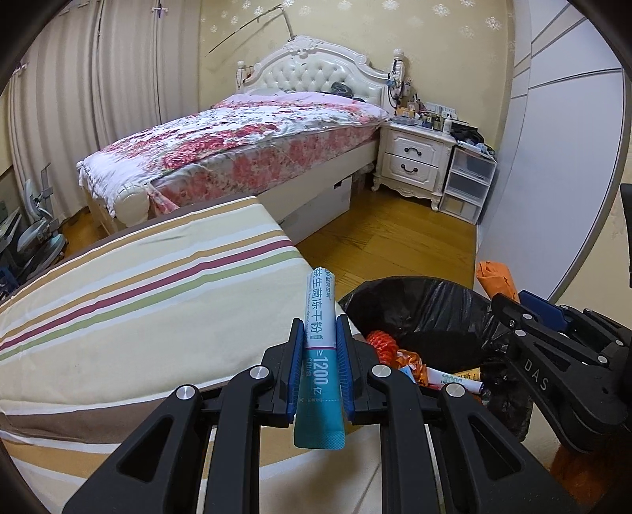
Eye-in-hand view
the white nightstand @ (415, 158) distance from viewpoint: 146.4 centimeters.
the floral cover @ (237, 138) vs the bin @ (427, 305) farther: The floral cover.
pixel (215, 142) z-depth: 62.2 centimeters.
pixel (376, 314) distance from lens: 31.3 centimeters.
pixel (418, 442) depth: 4.5 centimeters.
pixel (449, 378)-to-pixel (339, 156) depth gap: 92.9 centimeters.
